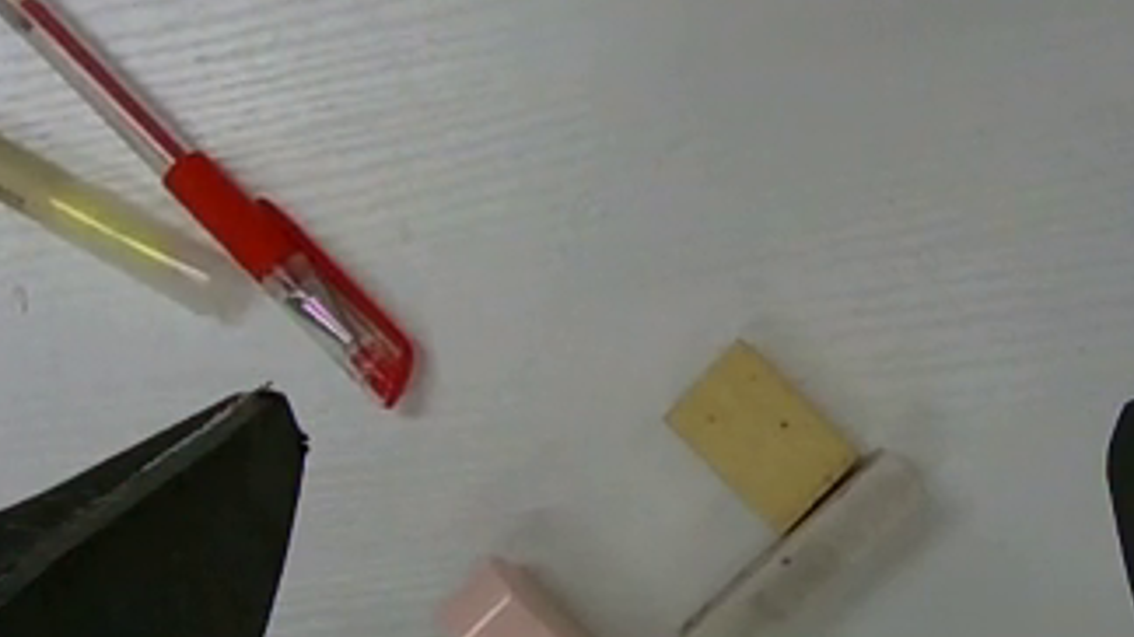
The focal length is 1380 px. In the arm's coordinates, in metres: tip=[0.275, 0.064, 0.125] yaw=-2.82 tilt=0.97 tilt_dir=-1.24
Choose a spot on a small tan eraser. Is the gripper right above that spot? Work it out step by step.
Small tan eraser: at (750, 425)
Going straight down, the gripper lands at: (718, 414)
Offset right in the picture ≈ 0.006 m
Offset up in the picture ≈ -0.002 m
Picture right, in the arm's axes = (cos(yaw), sin(yaw)) = (cos(-2.82), sin(-2.82)) = (-0.949, -0.316)
Picture up, in the arm's axes = (-sin(yaw), cos(yaw)) = (0.316, -0.949)
Move = offset right × picture right + offset up × picture up = 0.006 × (-0.949, -0.316) + (-0.002) × (0.316, -0.949) = (-0.006, 0.000) m
Target = tip + move = (0.275, 0.064) + (-0.006, 0.000) = (0.269, 0.064) m
Length of the move = √((-0.006)² + 0.000²) = 0.006 m
Lined up (within 0.02 m)? 0.006 < 0.02, so yes
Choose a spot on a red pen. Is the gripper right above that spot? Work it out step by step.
Red pen: at (267, 243)
Going straight down, the gripper lands at: (718, 414)
Offset right in the picture ≈ -0.089 m
Offset up in the picture ≈ 0.034 m
Picture right, in the arm's axes = (cos(yaw), sin(yaw)) = (cos(-2.82), sin(-2.82)) = (-0.949, -0.316)
Picture up, in the arm's axes = (-sin(yaw), cos(yaw)) = (0.316, -0.949)
Move = offset right × picture right + offset up × picture up = -0.089 × (-0.949, -0.316) + 0.034 × (0.316, -0.949) = (0.095, -0.004) m
Target = tip + move = (0.275, 0.064) + (0.095, -0.004) = (0.370, 0.060) m
Length of the move = √(0.095² + (-0.004)²) = 0.095 m
Lined up (within 0.02 m)? 0.095 ≥ 0.02, so no
